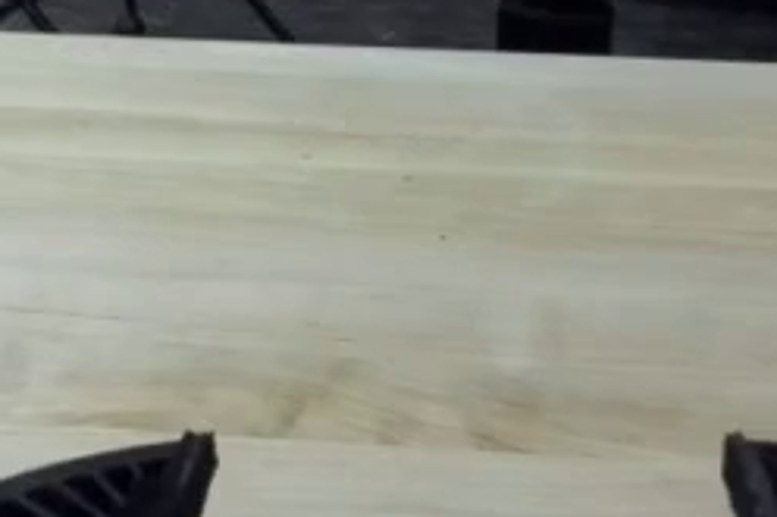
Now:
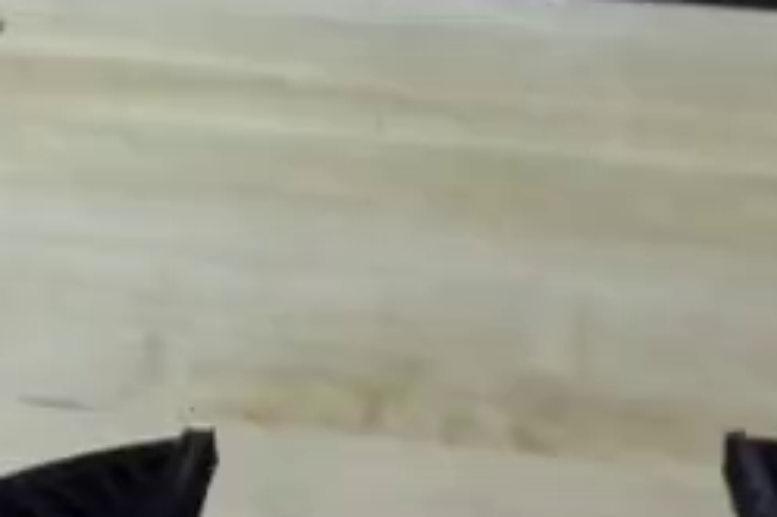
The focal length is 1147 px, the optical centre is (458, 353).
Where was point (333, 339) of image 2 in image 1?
[242, 344]
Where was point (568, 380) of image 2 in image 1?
[536, 378]
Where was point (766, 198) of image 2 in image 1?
[752, 208]
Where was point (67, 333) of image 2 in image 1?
out of view
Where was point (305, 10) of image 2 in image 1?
[226, 66]
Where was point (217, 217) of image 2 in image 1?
[109, 235]
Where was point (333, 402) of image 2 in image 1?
[238, 406]
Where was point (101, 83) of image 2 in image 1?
out of view
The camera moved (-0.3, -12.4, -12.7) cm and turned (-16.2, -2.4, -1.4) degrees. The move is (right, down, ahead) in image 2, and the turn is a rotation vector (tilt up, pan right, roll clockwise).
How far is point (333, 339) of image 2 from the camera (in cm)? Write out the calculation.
Same point in image 1: (242, 344)
Lens distortion: small
With the camera's turn undone = (242, 344) rotated by (16.2, 2.4, 1.4) degrees = (288, 6)
Shift in y = 6 − 339 = -333 px
Pixels from centre = 6 − 353 = -347 px
Depth = (focal length × move down − pixels from centre × move ahead) / shift = (1147 × (-12.4) − (-347) × (-12.7)) / (-333) = (-14222.8 − 4406.9) / (-333) = -18629.7 / (-333) = 55.9 cm
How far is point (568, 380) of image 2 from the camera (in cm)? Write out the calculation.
Same point in image 1: (536, 378)
Lens distortion: small
With the camera's turn undone = (536, 378) rotated by (16.2, 2.4, 1.4) degrees = (592, 49)
Shift in y = 49 − 380 = -331 px
Pixels from centre = 49 − 353 = -304 px
Depth = (focal length × move down − pixels from centre × move ahead) / shift = (1147 × (-12.4) − (-304) × (-12.7)) / (-331) = (-14222.8 − 3860.8) / (-331) = -18083.6 / (-331) = 54.6 cm
